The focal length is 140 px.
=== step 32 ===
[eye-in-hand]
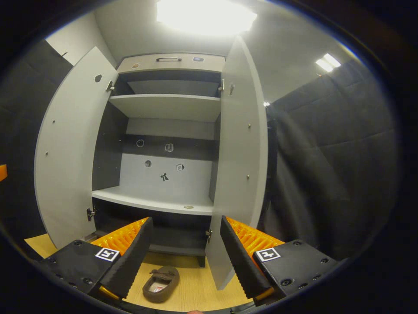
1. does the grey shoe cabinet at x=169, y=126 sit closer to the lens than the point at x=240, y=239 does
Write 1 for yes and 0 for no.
0
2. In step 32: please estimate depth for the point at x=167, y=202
49.4 centimetres.
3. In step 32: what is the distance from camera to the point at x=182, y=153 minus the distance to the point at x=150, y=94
25.7 centimetres.
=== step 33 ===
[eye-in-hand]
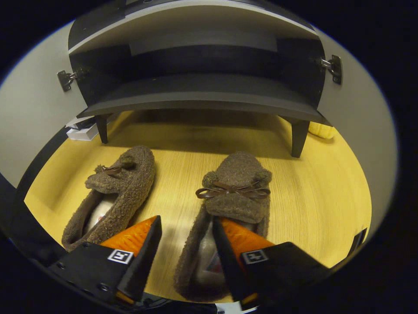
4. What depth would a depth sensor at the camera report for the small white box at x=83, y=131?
27.1 centimetres.
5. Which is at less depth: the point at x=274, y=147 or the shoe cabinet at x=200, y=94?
The shoe cabinet at x=200, y=94.
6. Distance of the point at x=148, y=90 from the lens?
22.0 centimetres.
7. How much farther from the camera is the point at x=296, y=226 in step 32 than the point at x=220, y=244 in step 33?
63.9 centimetres.
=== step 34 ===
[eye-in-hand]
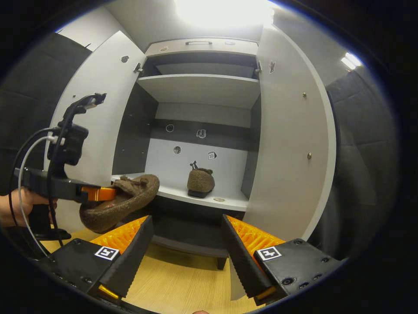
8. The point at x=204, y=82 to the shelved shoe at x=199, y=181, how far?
40.6 centimetres.
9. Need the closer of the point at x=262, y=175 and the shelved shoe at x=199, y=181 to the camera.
The point at x=262, y=175.
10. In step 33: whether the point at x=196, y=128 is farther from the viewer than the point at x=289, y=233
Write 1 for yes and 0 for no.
1
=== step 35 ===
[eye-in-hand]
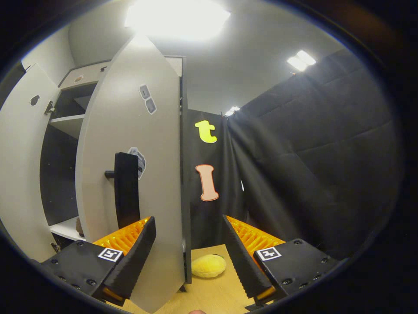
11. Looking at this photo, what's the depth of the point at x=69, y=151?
39.7 centimetres.
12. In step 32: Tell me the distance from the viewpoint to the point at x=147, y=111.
60.5 centimetres.
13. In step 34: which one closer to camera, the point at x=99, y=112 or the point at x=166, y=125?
The point at x=99, y=112.
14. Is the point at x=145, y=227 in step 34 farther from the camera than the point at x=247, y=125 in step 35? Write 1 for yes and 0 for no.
0
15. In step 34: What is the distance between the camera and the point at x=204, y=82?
45.7 centimetres.
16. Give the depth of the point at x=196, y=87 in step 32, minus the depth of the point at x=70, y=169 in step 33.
43.5 centimetres.
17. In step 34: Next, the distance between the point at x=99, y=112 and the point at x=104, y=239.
41.8 centimetres.
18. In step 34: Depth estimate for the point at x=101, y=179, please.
35.1 centimetres.
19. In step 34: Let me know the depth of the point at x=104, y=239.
6.5 centimetres.
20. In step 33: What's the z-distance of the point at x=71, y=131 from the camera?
28.5 centimetres.
